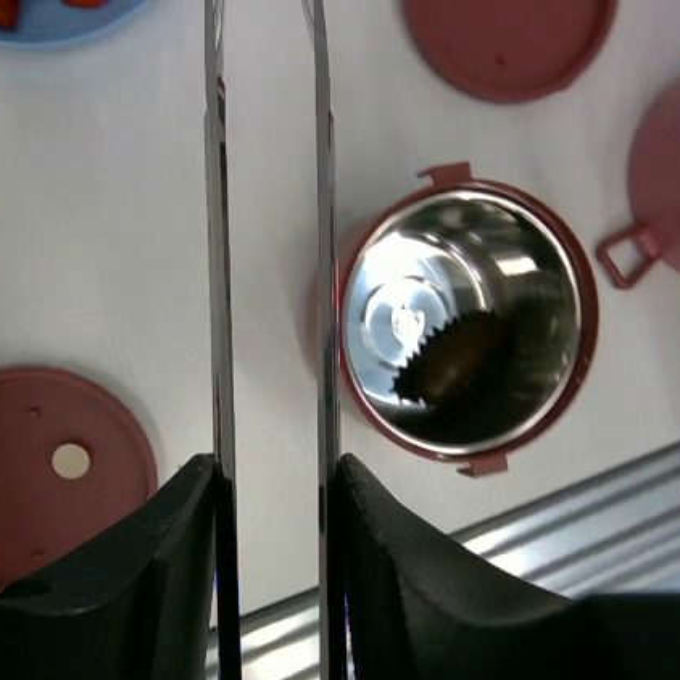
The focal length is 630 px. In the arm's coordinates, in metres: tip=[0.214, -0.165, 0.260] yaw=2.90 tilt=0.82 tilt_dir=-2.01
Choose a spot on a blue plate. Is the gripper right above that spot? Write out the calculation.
Blue plate: pixel (49, 24)
Spot straight below the gripper: (199, 391)
Gap right in the image ≈ -0.081 m
Gap up in the image ≈ 0.207 m
Image right, in the arm's axes = (cos(yaw), sin(yaw)) = (cos(2.90), sin(2.90)) = (-0.971, 0.239)
Image up, in the arm's axes = (-sin(yaw), cos(yaw)) = (-0.239, -0.971)
Move = gap right · image right + gap up · image up = -0.081 · (-0.971, 0.239) + 0.207 · (-0.239, -0.971) = (0.029, -0.220) m
Target = tip + move = (0.214, -0.165) + (0.029, -0.220) = (0.243, -0.385) m
Length of the move = √(0.029² + (-0.220)²) = 0.222 m
Lined up (within 0.02 m)? 0.222 ≥ 0.02, so no
